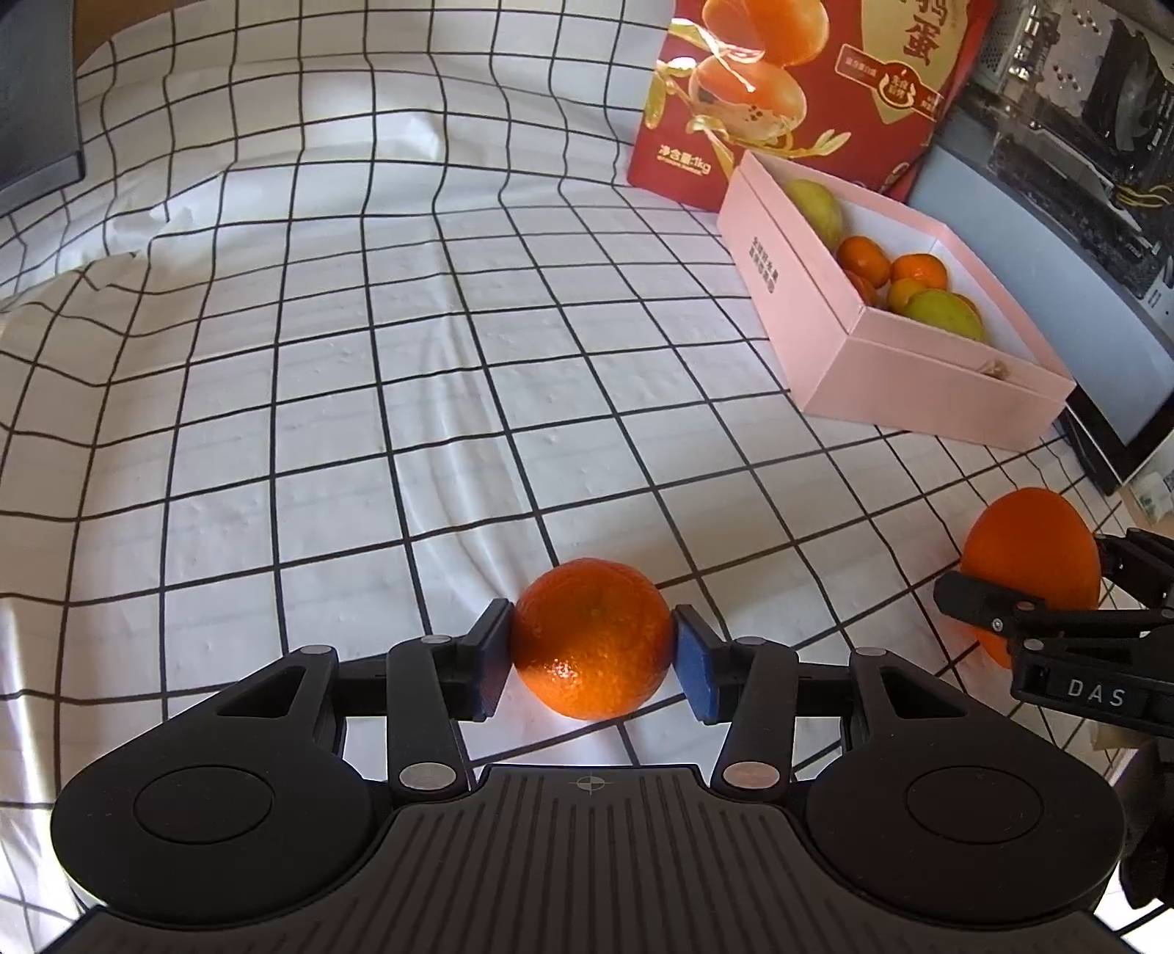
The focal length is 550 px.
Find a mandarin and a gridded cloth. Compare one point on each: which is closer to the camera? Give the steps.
Mandarin: pixel (593, 624), depth ≈ 12.7 cm
Gridded cloth: pixel (352, 346), depth ≈ 23.3 cm
Compare the depths: 12.7 < 23.3
Answer: mandarin
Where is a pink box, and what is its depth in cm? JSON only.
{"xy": [853, 362], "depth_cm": 23.0}
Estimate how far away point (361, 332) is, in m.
0.239
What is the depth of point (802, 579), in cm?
20.1
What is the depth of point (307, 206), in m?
0.267
